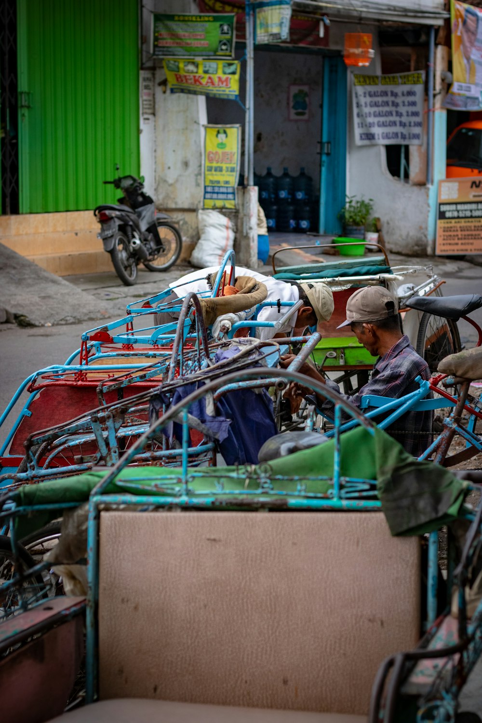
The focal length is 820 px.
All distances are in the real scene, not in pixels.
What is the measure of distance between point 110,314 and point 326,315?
16.3 ft

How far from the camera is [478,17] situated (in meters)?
13.9

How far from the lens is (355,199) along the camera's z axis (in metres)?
14.6

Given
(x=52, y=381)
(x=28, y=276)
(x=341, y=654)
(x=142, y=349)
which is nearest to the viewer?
(x=341, y=654)

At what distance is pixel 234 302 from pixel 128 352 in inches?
24.5

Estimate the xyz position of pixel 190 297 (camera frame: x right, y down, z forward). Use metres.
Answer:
(-0.21, -0.27, 3.39)

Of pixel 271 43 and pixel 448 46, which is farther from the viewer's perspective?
pixel 448 46

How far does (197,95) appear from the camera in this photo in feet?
39.4

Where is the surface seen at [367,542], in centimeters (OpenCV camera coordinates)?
(33, 46, 210)

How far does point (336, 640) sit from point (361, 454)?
488 millimetres

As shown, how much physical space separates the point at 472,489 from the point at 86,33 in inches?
426

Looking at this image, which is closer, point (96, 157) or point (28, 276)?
point (28, 276)

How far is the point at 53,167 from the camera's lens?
449 inches

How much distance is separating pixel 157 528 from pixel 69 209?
10.1 m

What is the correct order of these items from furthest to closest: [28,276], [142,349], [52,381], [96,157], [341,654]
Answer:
1. [96,157]
2. [28,276]
3. [142,349]
4. [52,381]
5. [341,654]

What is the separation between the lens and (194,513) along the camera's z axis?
215 cm

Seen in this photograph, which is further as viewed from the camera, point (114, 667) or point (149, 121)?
point (149, 121)

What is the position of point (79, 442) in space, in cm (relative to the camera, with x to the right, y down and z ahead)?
(-68, 34, 344)

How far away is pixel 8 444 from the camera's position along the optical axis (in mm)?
3816

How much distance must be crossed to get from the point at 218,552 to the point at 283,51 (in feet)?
42.5

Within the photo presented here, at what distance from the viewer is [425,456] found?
3805 mm

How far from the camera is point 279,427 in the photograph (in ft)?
13.4

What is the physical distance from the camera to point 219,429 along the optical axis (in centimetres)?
285
